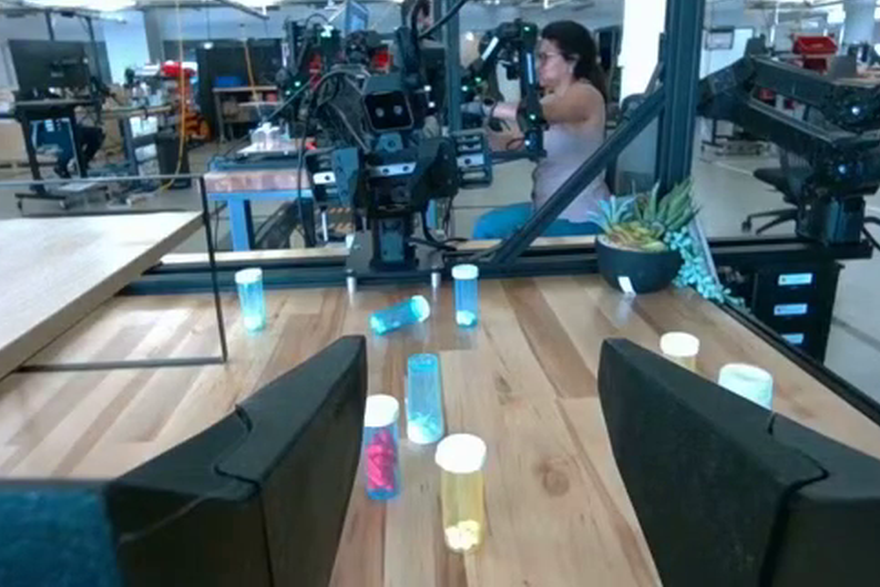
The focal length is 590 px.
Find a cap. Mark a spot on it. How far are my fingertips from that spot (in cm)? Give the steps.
Where the fingertips would meet: at (495, 367), depth ≈ 11.0 cm
Cap: at (460, 456), depth ≈ 31.6 cm
Forward = object depth − fingertip depth = 31.6 − 11.0 = 20.6 cm
Right of the fingertips ≈ 0.0 cm
Down from the fingertips ≈ 8.4 cm
Total distance = √(forward² + right² + down²) = √(20.6² + 0.0² + 8.4²) = 22.2 cm
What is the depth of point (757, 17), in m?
4.093
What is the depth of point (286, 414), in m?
0.072
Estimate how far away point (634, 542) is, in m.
0.327
